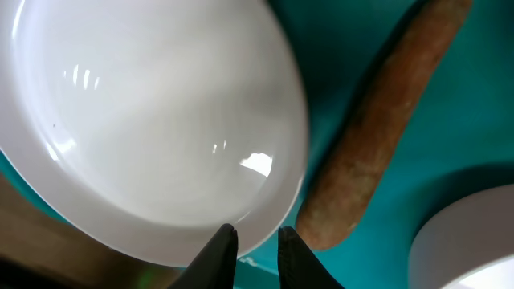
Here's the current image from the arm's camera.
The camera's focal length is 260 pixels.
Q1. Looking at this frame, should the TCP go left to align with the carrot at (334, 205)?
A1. No.

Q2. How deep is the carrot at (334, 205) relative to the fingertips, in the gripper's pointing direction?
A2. 23 millimetres.

